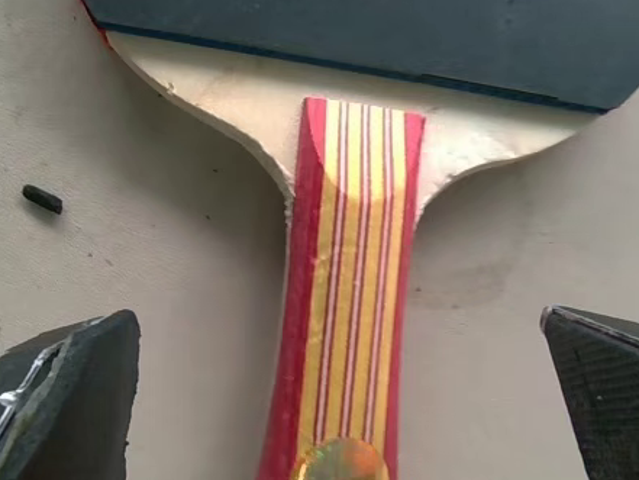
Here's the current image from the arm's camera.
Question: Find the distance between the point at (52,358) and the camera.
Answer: 6.9 centimeters

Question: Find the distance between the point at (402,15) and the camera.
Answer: 13.4 centimeters

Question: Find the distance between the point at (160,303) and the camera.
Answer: 12.7 centimeters

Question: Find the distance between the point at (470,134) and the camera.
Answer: 13.7 centimeters

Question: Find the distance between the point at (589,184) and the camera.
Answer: 15.9 centimeters

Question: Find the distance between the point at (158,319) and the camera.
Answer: 12.7 centimeters

